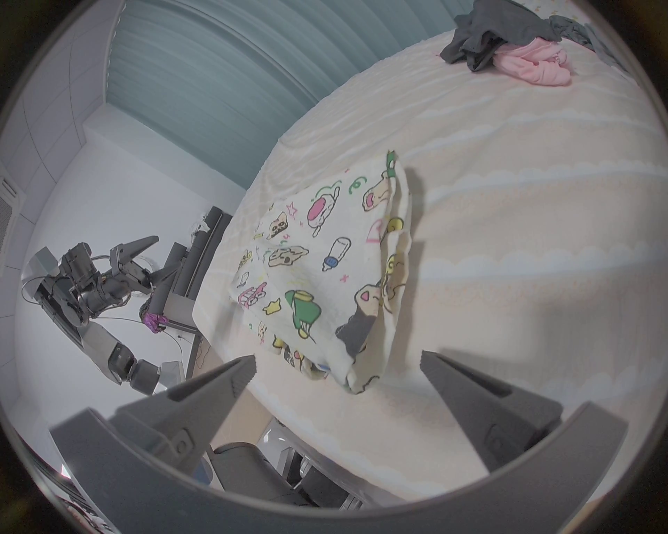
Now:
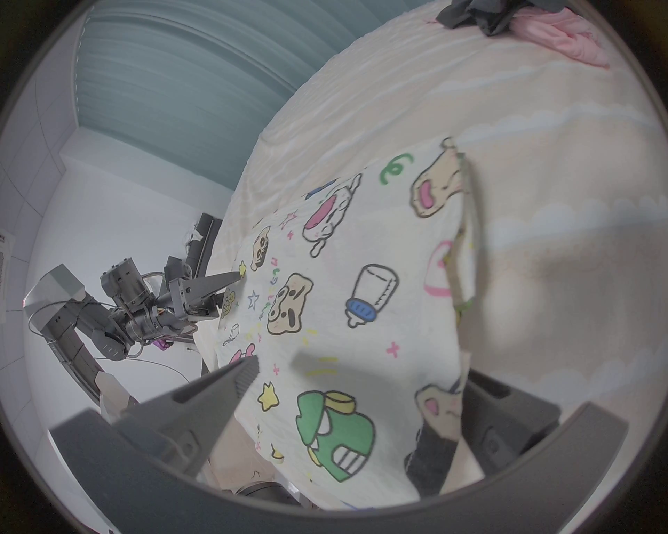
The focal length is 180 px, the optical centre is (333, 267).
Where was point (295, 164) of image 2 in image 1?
[314, 164]
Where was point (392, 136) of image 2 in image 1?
[384, 146]
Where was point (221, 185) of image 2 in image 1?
[234, 183]
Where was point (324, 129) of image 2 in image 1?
[339, 139]
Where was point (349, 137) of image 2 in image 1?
[357, 146]
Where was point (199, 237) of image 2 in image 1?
[207, 228]
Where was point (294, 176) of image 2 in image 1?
[312, 172]
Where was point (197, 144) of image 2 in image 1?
[217, 139]
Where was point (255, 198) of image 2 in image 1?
[274, 189]
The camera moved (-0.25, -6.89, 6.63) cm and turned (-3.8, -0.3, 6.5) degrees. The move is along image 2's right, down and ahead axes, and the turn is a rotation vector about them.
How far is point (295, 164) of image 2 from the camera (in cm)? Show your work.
Same point in image 1: (314, 164)
Lens distortion: too large to triangulate
Depth by eye ≈ 29.6 cm
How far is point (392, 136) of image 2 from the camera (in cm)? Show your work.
Same point in image 1: (384, 146)
Lens distortion: too large to triangulate
Depth by eye ≈ 14.3 cm
